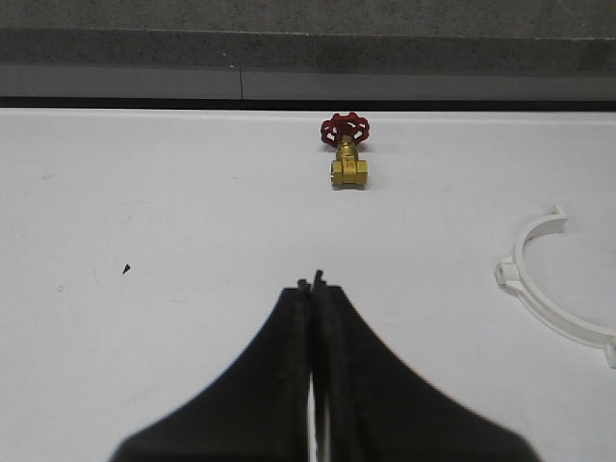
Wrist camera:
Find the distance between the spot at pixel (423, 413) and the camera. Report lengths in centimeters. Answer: Somewhere near 6.5cm.
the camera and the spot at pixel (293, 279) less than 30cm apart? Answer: No
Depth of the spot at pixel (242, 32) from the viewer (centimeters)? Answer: Estimated at 48.6cm.
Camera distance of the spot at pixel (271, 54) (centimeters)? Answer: Around 50.6cm.
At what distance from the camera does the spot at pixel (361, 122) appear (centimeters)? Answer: It's roughly 48.8cm from the lens.
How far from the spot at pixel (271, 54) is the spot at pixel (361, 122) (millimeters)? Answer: roughly 122mm
